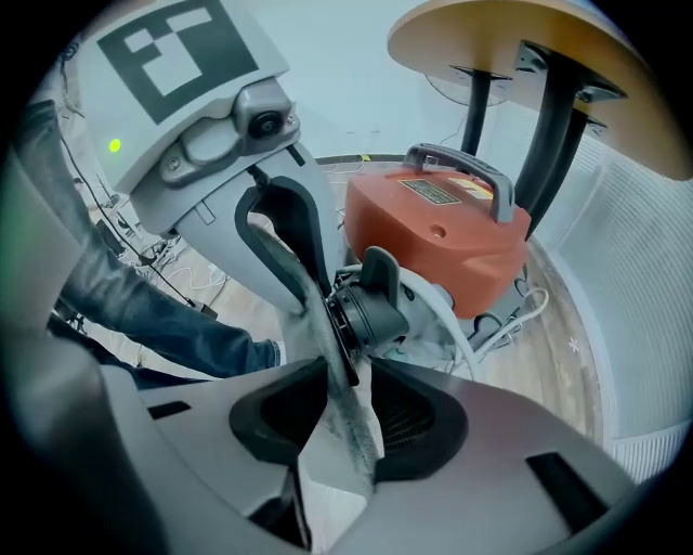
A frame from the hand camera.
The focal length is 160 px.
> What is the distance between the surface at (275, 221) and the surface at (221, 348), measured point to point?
Approx. 36.6 cm.
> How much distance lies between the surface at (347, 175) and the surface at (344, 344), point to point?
Approx. 154.4 cm.
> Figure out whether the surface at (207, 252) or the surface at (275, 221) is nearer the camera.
The surface at (207, 252).
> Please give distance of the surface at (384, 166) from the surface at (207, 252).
Approx. 183.0 cm.
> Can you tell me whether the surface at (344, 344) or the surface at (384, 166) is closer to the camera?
The surface at (344, 344).
